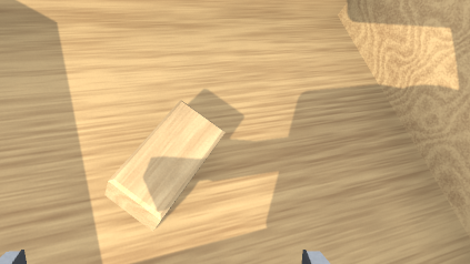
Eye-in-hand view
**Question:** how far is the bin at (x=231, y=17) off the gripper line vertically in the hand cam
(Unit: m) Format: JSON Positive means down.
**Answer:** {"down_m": -0.042}

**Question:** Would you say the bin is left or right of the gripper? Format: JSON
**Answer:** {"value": "right"}

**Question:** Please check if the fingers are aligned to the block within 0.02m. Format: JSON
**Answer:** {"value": true}

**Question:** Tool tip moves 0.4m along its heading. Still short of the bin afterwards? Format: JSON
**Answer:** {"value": false}

